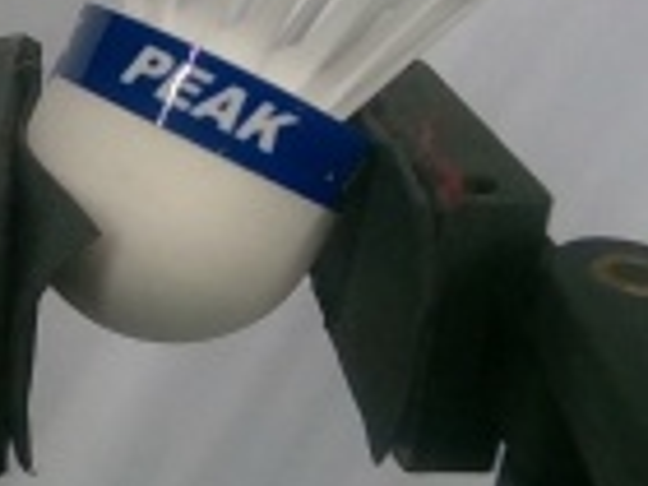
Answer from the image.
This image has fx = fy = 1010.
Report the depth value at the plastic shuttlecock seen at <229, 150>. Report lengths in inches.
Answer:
Maybe 3.5 in.
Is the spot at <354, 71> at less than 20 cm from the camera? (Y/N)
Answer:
Y
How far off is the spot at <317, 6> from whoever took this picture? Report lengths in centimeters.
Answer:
It's roughly 8.6 cm from the lens.
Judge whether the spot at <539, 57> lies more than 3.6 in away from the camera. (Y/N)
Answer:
Y
